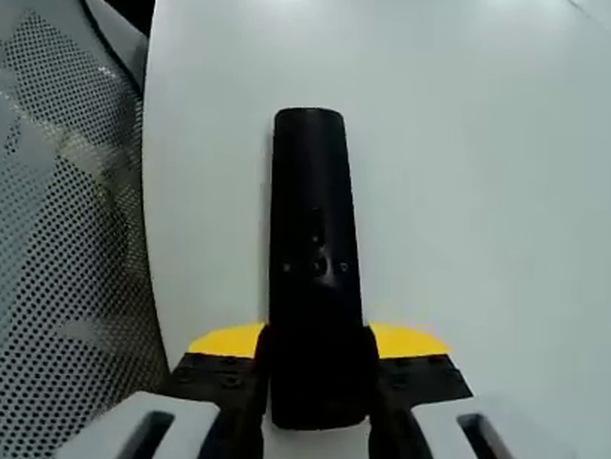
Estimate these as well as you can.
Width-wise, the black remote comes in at 3.5 centimetres.
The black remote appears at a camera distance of 10.9 centimetres.
